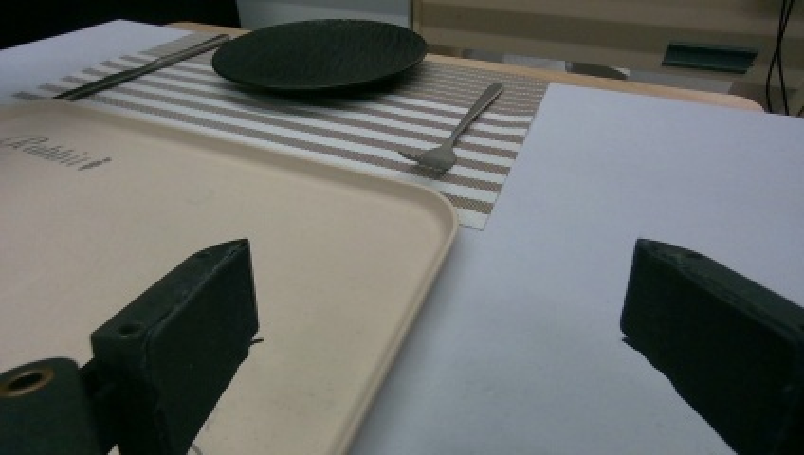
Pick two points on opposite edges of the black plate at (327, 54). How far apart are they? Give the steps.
Actual size ≈ 20.1 cm
Edge pixels: (213, 63), (424, 47)
Size in pixels = √((424 - 213)² + (63 - 47)²) = 212 px
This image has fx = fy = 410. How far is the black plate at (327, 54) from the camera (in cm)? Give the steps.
Distance = focal length · actual size / size in pixels = 410 · 20.1 / 212 = 38.9 cm
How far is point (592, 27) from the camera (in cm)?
122.6
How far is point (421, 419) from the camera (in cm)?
14.7
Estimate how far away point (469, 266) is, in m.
0.21
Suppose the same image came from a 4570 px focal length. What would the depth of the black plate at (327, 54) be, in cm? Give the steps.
Distance = focal length · actual size / size in pixels = 4570 · 20.1 / 212 = 433.3 cm
